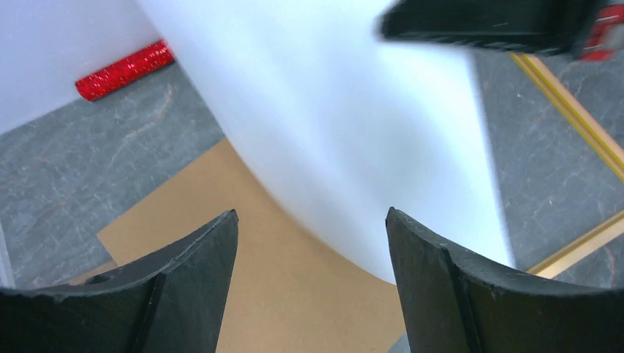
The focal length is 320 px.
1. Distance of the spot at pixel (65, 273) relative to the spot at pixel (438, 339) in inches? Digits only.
23.6
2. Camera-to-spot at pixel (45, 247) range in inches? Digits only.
19.9
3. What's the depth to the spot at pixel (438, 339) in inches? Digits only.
3.5
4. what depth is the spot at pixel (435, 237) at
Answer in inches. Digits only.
4.2
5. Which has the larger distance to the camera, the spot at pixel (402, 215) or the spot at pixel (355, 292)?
spot at pixel (355, 292)
